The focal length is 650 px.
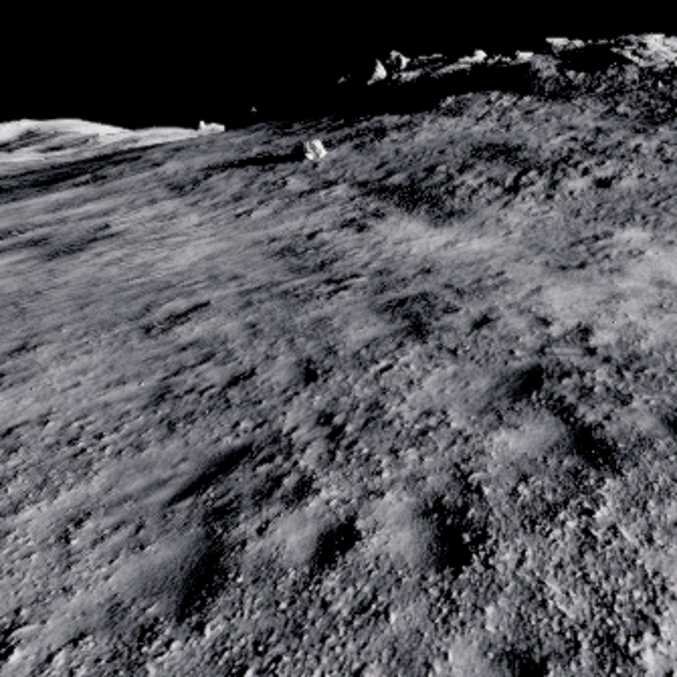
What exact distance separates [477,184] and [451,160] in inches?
217

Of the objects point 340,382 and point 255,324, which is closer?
point 340,382

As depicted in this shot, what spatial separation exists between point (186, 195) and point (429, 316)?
73.9 feet

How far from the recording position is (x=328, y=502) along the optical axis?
6.80 metres

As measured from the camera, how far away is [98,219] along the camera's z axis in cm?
2716

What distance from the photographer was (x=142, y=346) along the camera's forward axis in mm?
11617

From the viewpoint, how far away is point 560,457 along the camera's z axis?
7068 millimetres

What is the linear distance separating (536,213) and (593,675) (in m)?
16.2

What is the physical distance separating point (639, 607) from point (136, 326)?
9923 millimetres

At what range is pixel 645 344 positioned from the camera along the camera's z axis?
9658 millimetres

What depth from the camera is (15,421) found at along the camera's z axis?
9.31 m

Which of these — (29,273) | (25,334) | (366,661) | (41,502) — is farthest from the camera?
(29,273)

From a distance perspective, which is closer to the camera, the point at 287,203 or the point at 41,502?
the point at 41,502

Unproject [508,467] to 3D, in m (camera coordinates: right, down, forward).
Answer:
(1.77, 1.28, 6.98)

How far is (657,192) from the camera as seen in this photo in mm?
19117

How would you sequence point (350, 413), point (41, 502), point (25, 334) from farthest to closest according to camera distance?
point (25, 334) > point (350, 413) > point (41, 502)

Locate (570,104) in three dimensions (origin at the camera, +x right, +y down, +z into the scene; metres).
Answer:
(14.75, -14.83, 38.39)

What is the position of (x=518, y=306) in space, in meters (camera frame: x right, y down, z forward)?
(3.29, -0.64, 11.73)

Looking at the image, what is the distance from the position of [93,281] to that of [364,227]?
26.6 feet

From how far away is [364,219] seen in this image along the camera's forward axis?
69.4 feet

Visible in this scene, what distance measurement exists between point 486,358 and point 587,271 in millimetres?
5286

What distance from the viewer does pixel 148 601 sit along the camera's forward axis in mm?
5869

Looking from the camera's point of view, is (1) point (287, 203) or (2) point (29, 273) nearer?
(2) point (29, 273)
